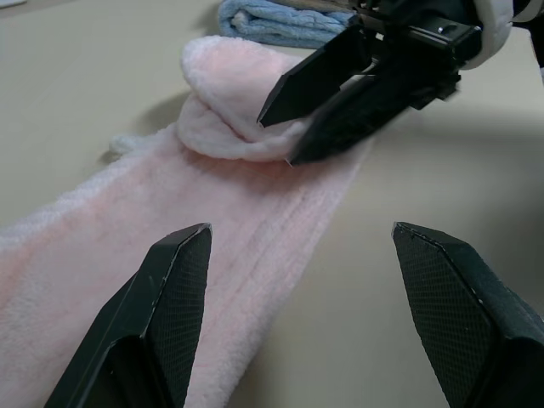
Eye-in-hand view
Relative to the camera, the surface at (x=299, y=395) sits at a depth of 12.0cm.
From where the picture was taken, the surface at (x=413, y=239) is about 9.0cm away.
In the real scene, the surface at (x=295, y=161) and the surface at (x=385, y=49) are separated by 6.9cm, point to point.
Between the surface at (x=223, y=291) and the surface at (x=295, y=161), the one that comes first in depth is the surface at (x=223, y=291).
Relative to the camera, the surface at (x=181, y=303) sits at a depth of 7.4cm.
As far as I can tell, the surface at (x=180, y=117) is 20.3cm from the camera.
The surface at (x=385, y=49) has a depth from the camera of 16.1cm.
